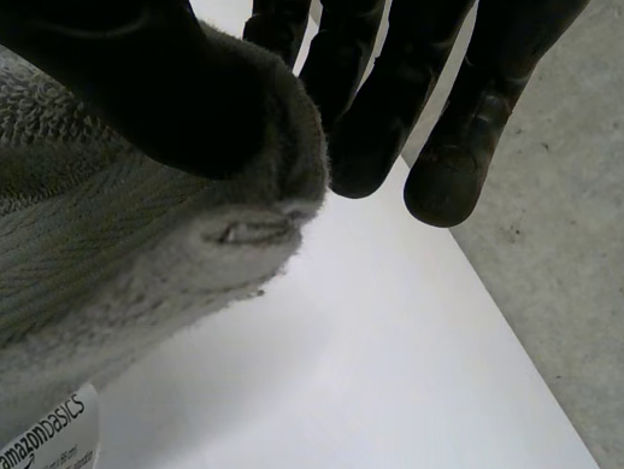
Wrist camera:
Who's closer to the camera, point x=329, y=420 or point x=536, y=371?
point x=329, y=420
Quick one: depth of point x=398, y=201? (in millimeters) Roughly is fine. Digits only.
621
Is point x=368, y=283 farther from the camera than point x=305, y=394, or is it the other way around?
point x=368, y=283
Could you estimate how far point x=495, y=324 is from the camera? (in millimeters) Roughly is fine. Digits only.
627
